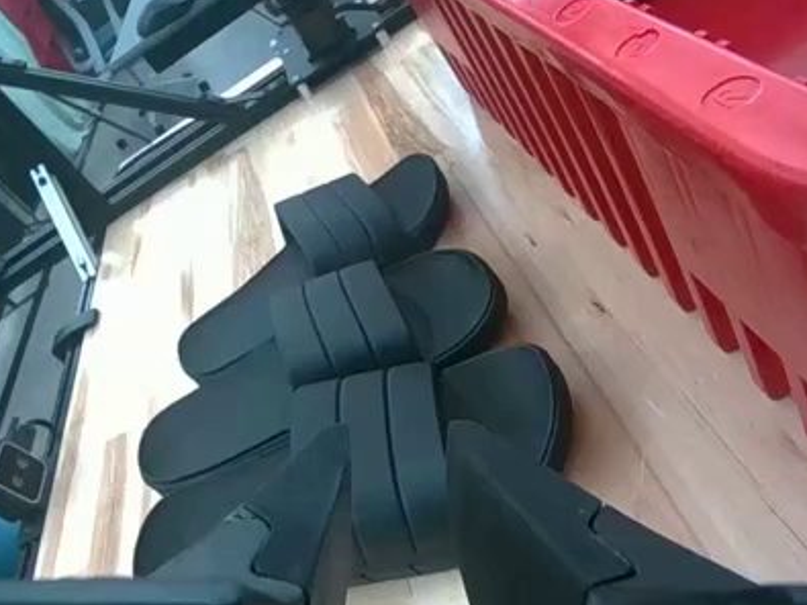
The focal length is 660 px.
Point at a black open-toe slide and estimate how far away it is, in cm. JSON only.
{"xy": [350, 223], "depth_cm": 45.1}
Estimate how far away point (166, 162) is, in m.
0.828
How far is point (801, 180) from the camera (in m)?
0.105
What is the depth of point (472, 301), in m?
0.379
